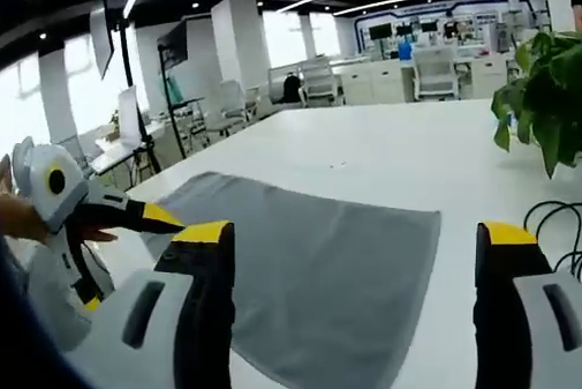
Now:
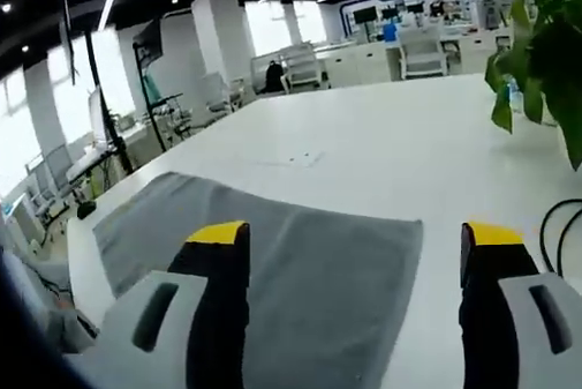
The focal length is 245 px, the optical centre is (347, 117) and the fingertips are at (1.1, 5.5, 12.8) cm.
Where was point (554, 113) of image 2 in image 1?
[538, 138]
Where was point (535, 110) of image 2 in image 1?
[524, 135]
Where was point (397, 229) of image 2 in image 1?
[420, 217]
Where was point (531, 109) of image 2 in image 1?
[522, 133]
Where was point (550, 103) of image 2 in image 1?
[535, 130]
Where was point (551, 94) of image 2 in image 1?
[537, 123]
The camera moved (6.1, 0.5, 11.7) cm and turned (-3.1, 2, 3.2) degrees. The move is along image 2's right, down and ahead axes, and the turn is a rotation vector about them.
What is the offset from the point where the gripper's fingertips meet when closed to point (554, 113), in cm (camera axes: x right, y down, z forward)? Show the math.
In image 1: (538, 138)
Lens distortion: too large to triangulate
Estimated depth ≈ 21.4 cm
Right of the camera ≈ 24.8 cm
Down from the camera ≈ -0.4 cm
Offset = (right, down, depth) − fingertips = (24.8, -0.4, 21.4) − (1.1, 5.5, 12.8) = (23.7, -5.9, 8.6) cm
Between the fingers? no
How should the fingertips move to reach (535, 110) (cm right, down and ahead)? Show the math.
In image 1: (524, 135)
Lens distortion: too large to triangulate
Estimated depth ≈ 24.5 cm
Right of the camera ≈ 24.0 cm
Down from the camera ≈ -0.9 cm
Offset = (right, down, depth) − fingertips = (24.0, -0.9, 24.5) − (1.1, 5.5, 12.8) = (22.9, -6.4, 11.7) cm
Between the fingers? no
